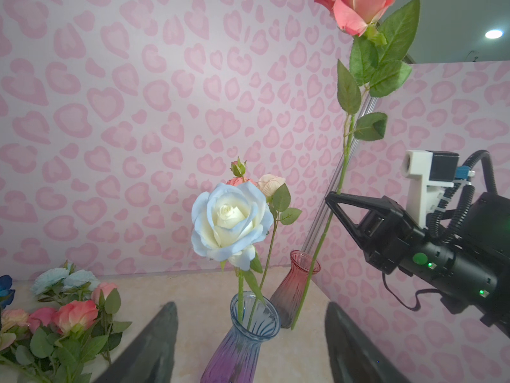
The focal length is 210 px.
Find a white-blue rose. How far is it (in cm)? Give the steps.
Position in the image: (233, 220)
Endpoints: (209, 258), (250, 182)
Size in pixels = √((250 - 209)² + (258 - 182)²) = 86 px
Real size ≈ 7.8 cm
Distance from the camera = focal length · real size / size in pixels = 210 · 7.8 / 86 = 19.0 cm
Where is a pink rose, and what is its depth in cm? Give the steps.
Position in the image: (76, 317)
Endpoints: (68, 303), (84, 330)
Size in pixels = √((84 - 68)² + (330 - 303)²) = 31 px
Real size ≈ 6.0 cm
Distance from the camera = focal length · real size / size in pixels = 210 · 6.0 / 31 = 40.6 cm
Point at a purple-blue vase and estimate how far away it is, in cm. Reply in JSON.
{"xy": [230, 367], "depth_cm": 40.8}
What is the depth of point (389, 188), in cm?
83.3
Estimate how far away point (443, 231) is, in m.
0.254
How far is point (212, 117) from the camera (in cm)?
65.0
